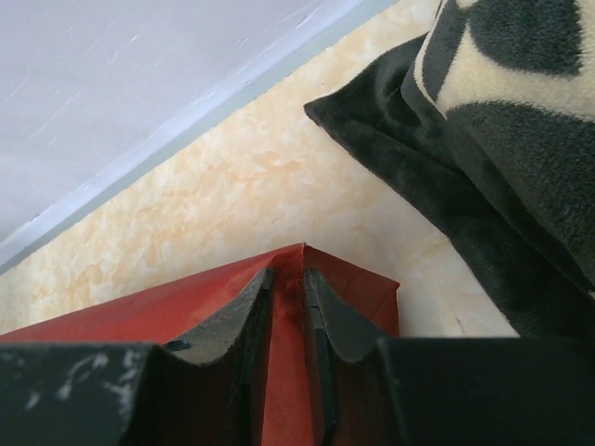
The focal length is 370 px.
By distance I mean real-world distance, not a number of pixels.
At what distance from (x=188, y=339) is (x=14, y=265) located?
23.98 inches

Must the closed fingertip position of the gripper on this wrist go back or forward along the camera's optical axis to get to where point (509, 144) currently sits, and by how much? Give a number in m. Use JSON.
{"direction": "back", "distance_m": 0.025}

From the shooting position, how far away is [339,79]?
28.8cm

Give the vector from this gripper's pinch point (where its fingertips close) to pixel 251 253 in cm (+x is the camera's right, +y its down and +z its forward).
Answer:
(-3.5, 0.3, 15.7)

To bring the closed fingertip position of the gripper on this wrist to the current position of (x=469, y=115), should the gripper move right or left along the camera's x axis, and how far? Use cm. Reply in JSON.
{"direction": "right", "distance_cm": 7.2}

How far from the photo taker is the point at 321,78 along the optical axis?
0.30m

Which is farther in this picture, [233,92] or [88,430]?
[233,92]

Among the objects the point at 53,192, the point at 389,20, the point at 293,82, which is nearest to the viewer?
the point at 389,20

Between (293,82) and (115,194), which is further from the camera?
(115,194)

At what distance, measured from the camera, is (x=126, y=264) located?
39.3cm

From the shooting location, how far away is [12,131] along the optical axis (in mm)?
358

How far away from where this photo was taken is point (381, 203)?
0.835 ft

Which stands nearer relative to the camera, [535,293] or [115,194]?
[535,293]

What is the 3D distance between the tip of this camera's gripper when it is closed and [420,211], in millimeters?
115

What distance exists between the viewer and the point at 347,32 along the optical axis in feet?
0.97

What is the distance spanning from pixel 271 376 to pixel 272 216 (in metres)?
0.19

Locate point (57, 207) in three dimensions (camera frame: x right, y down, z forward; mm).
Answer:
(-325, -25, 487)

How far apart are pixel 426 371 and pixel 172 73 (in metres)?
0.36

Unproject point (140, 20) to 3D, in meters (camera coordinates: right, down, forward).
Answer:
(-0.123, -0.162, 0.284)

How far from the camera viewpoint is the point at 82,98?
0.34 m

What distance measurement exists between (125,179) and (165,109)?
0.10 metres

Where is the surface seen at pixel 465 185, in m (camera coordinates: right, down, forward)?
(0.095, -0.023, 0.205)

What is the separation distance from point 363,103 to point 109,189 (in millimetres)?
328

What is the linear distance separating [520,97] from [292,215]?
0.20 metres

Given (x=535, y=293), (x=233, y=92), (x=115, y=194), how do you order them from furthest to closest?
(x=115, y=194)
(x=233, y=92)
(x=535, y=293)

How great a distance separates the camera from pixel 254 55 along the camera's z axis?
33.4 cm

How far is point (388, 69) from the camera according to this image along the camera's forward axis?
251 mm
